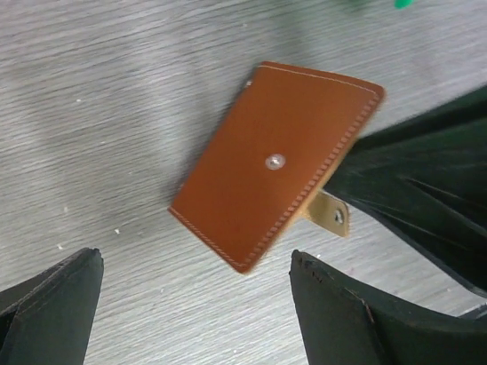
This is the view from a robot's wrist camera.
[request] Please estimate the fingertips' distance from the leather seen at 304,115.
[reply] ~3.4 inches
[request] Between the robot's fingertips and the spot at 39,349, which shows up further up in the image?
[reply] the robot's fingertips
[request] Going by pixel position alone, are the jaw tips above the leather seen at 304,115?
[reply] no
